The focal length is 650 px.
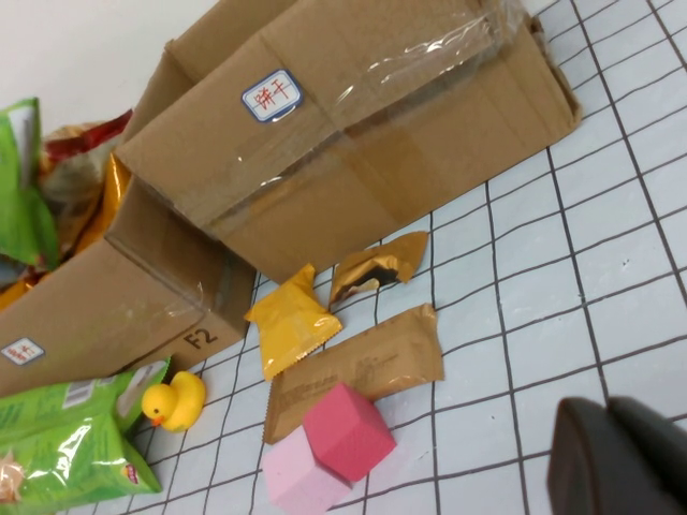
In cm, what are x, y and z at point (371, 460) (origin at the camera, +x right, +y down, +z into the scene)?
(1.8, 11.2, 38.8)

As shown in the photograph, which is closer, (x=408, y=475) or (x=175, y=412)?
(x=408, y=475)

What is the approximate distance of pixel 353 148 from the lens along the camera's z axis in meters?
0.45

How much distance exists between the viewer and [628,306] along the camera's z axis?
1.148 ft

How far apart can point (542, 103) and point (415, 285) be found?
0.494 ft

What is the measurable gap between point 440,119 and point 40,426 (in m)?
0.40

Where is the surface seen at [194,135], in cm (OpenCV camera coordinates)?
(-9.9, -9.2, 44.0)

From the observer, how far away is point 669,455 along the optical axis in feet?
0.31

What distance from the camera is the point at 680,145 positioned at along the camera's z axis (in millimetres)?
397

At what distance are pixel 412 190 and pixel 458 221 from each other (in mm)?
42

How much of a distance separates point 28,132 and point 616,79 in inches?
18.07

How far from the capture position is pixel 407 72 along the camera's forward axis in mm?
408

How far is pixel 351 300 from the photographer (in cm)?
49.7

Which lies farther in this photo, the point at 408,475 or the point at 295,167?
the point at 295,167

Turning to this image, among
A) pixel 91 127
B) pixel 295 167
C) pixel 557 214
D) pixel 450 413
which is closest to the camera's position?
pixel 450 413

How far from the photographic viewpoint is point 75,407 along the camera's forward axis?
0.53 metres

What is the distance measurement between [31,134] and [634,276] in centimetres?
46.8

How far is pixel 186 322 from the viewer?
0.54 m

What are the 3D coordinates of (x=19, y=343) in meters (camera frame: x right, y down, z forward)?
(-0.271, 0.060, 0.553)

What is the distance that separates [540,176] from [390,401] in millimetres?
189

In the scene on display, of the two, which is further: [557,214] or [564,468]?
[557,214]

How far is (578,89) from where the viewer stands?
0.49 metres

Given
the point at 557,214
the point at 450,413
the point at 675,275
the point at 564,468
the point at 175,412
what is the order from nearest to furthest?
the point at 564,468, the point at 675,275, the point at 450,413, the point at 557,214, the point at 175,412
